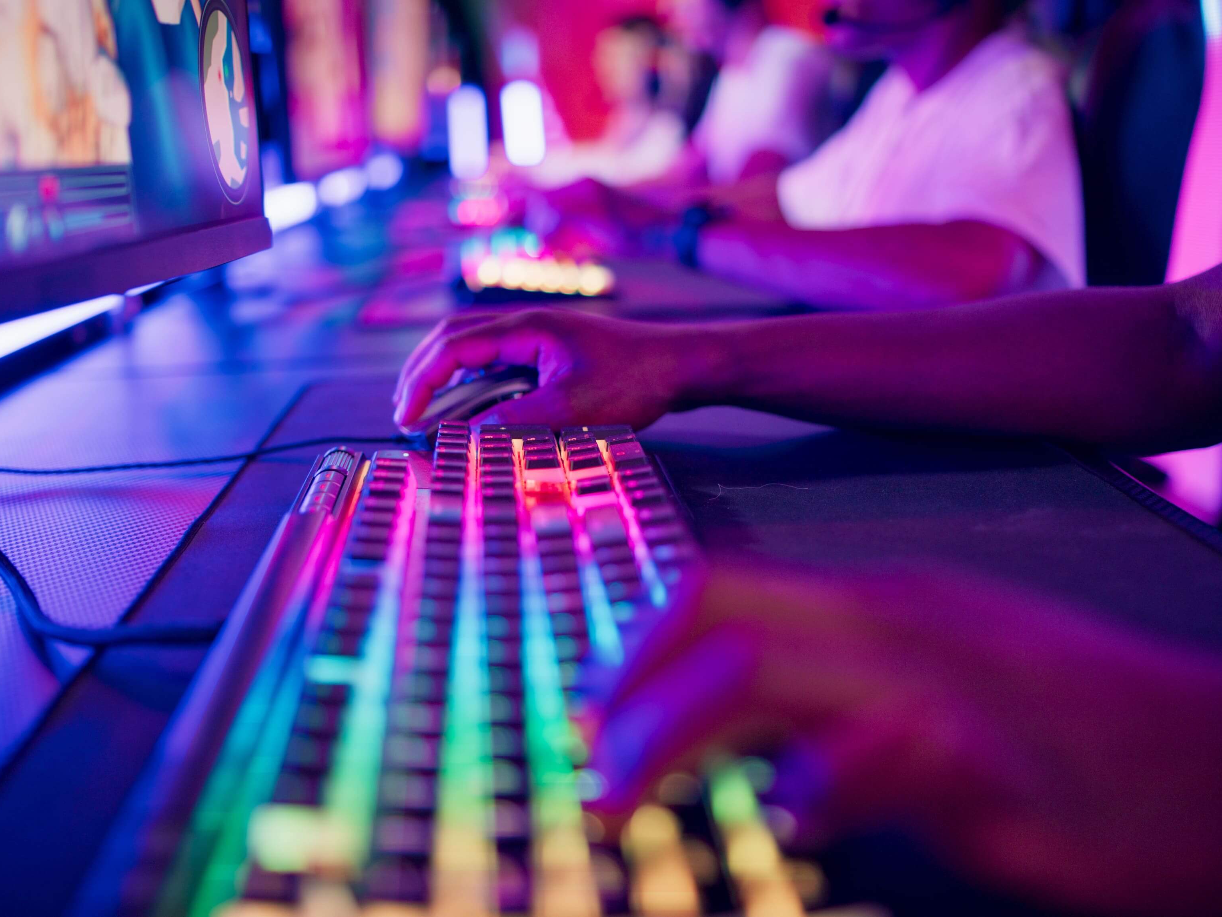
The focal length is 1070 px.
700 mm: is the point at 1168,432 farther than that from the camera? no
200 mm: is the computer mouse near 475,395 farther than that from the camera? yes
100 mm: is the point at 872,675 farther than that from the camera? yes
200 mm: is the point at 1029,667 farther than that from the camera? yes
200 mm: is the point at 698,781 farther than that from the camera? yes
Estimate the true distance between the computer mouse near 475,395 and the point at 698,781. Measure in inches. 12.9
